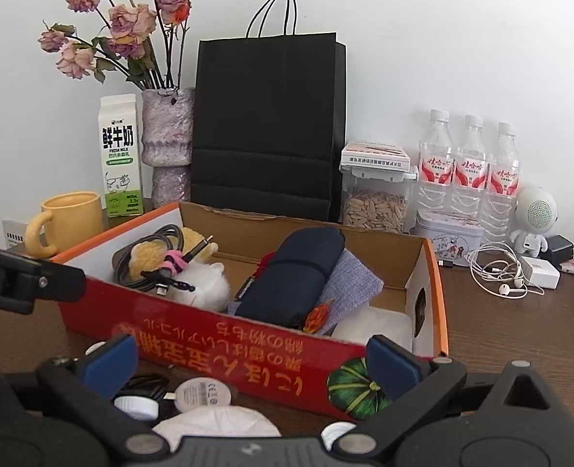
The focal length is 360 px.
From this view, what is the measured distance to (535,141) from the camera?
52.3 centimetres

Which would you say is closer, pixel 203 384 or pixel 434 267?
pixel 203 384

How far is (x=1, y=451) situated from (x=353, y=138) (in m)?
0.65

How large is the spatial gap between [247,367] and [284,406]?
0.04 meters

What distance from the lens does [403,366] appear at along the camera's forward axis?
103 mm

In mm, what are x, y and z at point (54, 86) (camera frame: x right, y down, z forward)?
(-653, -436, 820)

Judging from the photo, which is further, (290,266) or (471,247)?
(471,247)

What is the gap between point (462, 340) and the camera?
0.33m

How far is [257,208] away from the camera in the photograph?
609 millimetres

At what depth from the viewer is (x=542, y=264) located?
1.506 feet

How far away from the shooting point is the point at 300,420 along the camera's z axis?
22.7 cm

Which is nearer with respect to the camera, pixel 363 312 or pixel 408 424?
pixel 408 424

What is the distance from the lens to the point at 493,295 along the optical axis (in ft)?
1.38

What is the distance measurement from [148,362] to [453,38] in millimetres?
658

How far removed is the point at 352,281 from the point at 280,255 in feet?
0.26

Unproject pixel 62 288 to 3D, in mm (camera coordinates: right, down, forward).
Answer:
(-106, 25, 146)

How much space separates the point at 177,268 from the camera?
1.082 feet

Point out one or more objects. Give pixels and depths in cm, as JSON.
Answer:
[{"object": "white crumpled tissue", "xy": [218, 424], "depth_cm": 19.9}, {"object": "navy pouch", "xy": [291, 276], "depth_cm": 31.8}, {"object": "red cardboard box", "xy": [233, 339], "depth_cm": 23.0}]
